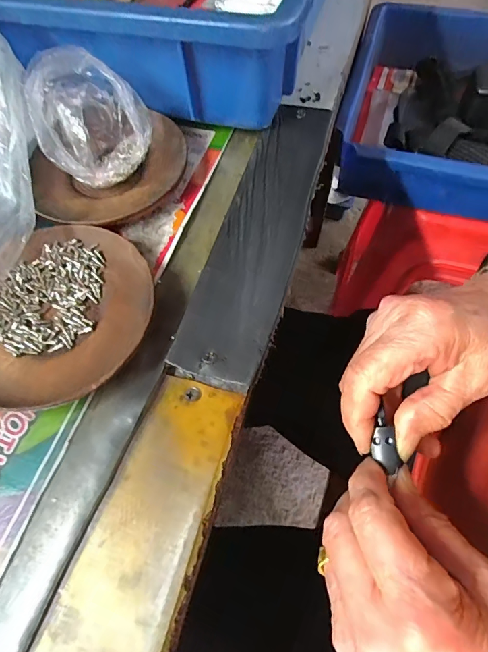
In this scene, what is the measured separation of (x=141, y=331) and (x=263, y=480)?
67.1 cm

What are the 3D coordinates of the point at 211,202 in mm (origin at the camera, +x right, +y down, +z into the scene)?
(-23, -87, 270)

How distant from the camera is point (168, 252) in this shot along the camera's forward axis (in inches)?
9.76

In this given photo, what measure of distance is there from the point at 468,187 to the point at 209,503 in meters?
0.381

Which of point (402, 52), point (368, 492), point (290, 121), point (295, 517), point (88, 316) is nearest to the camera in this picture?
point (368, 492)

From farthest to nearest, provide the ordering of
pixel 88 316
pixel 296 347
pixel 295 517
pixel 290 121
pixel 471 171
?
pixel 295 517 > pixel 296 347 > pixel 471 171 > pixel 290 121 > pixel 88 316

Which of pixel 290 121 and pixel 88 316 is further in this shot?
pixel 290 121

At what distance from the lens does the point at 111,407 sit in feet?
0.653

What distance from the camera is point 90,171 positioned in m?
0.258

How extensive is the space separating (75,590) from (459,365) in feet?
0.663

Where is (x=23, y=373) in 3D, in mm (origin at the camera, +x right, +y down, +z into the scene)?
(-116, 25, 202)

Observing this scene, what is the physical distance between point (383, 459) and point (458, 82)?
545 mm

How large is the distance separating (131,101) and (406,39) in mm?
447

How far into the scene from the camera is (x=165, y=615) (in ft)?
0.520

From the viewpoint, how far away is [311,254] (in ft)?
3.473

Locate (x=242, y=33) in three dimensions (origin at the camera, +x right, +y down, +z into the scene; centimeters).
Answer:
(-0.1, -16.5, 21.7)

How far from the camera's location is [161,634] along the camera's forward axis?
0.156 m

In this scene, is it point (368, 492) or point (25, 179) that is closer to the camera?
point (368, 492)

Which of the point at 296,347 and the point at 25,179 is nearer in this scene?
the point at 25,179

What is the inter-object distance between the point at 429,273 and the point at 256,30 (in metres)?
0.378

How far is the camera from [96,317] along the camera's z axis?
0.731 ft

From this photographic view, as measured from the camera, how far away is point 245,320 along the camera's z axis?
21.7 cm

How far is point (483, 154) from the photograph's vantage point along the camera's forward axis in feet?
1.296
